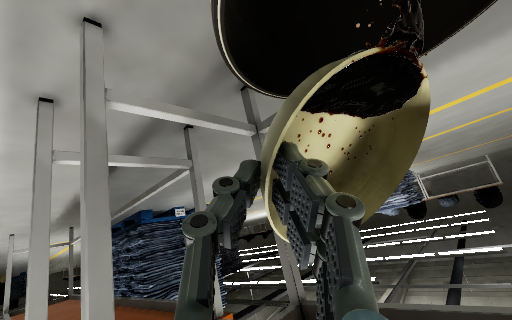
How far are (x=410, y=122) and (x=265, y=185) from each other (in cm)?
14.2

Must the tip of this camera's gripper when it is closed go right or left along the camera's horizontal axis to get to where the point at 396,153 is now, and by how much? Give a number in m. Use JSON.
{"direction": "right", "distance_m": 0.118}

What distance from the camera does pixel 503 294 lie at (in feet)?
33.416

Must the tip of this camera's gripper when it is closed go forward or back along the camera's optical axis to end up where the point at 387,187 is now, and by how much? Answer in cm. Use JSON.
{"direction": "forward", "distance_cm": 6.5}

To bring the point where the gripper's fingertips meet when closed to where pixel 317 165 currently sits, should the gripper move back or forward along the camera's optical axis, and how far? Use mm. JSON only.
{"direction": "back", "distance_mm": 31}

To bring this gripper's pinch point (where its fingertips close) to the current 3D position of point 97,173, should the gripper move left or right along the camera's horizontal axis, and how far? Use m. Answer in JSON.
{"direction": "left", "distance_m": 0.273}

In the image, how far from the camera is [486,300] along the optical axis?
10.329m

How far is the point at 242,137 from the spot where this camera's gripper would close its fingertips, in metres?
1.123

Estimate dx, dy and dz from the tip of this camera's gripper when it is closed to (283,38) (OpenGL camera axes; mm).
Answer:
(30, 174, -163)

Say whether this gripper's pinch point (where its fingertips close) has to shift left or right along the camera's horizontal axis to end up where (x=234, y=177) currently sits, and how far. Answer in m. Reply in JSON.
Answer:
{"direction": "left", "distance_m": 0.019}

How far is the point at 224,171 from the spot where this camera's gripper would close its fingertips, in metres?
1.705

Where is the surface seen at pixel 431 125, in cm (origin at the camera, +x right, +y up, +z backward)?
(145.6, 28.6, -190.9)

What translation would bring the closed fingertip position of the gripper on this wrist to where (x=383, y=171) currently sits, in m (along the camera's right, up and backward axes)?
(0.111, 0.001, -0.068)

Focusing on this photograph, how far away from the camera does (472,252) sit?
5246mm

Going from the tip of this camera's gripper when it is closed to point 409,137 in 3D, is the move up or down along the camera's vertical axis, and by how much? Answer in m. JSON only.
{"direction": "up", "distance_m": 0.031}

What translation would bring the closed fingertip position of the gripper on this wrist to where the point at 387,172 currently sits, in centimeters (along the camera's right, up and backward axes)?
(11.4, 0.0, -6.6)

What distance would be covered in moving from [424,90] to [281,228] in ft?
0.466

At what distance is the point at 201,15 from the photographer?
1.731 ft

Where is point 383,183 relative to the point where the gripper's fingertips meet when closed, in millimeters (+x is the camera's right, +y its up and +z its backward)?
(110, -10, -67)

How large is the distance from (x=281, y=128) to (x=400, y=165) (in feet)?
0.471
